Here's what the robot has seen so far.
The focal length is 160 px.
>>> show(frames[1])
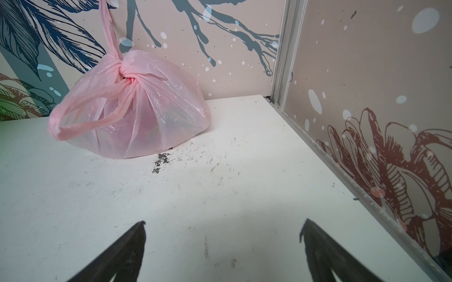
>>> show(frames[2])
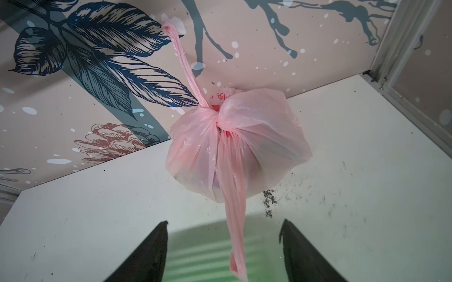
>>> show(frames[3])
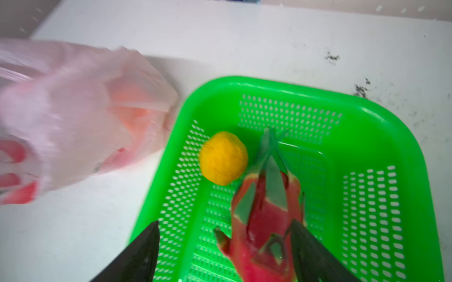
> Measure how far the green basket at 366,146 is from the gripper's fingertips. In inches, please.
8.2
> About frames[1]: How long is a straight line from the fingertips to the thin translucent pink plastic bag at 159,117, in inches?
9.0
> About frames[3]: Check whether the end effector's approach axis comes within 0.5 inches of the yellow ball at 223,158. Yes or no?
No
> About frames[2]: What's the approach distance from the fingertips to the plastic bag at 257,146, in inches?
6.3
